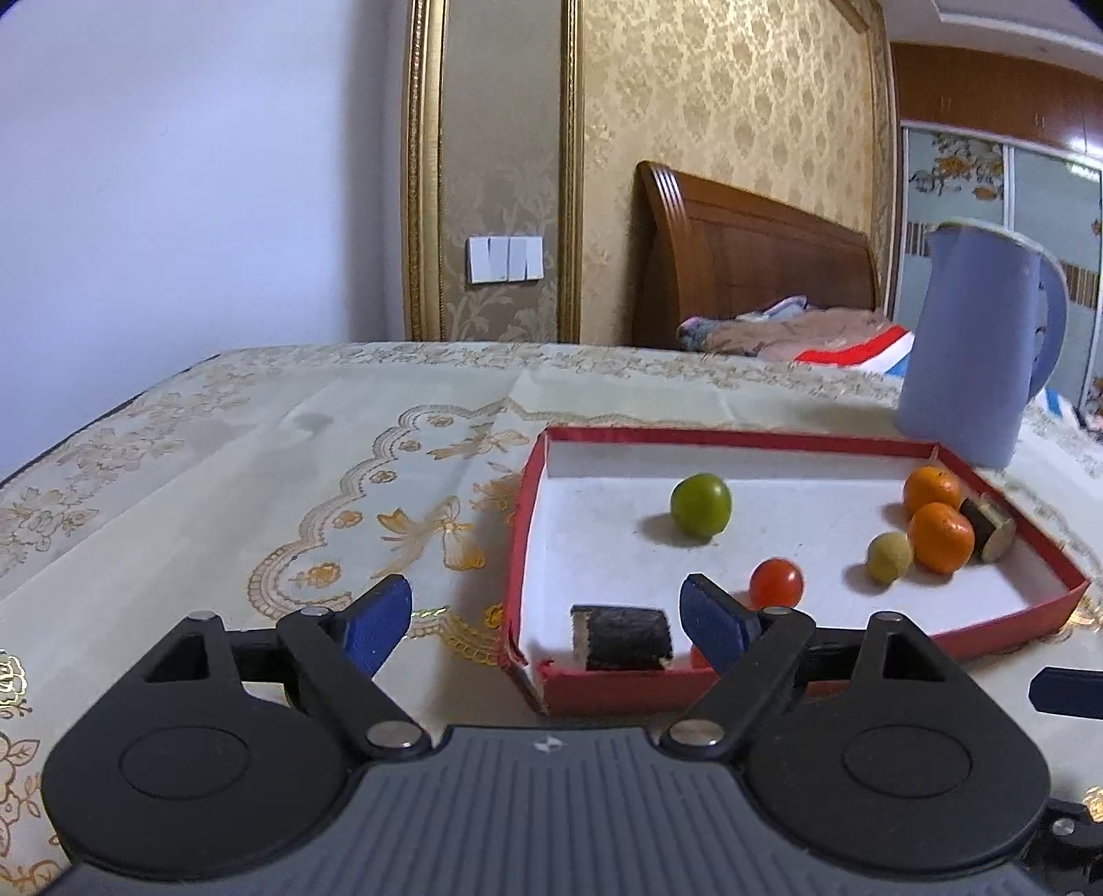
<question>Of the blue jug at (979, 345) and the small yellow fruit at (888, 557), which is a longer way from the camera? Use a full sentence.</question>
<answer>As for the blue jug at (979, 345) and the small yellow fruit at (888, 557), the farther away is the blue jug.</answer>
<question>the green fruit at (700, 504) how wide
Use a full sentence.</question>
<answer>A grasp on the green fruit at (700, 504) requires a jaw opening of about 3.6 cm.</answer>
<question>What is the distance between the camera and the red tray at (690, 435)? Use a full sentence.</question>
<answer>The camera is separated from the red tray at (690, 435) by 32.5 cm.</answer>
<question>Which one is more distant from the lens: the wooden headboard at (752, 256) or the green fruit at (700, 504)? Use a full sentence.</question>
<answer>Out of the wooden headboard at (752, 256) and the green fruit at (700, 504), the one further from the camera is the wooden headboard.</answer>
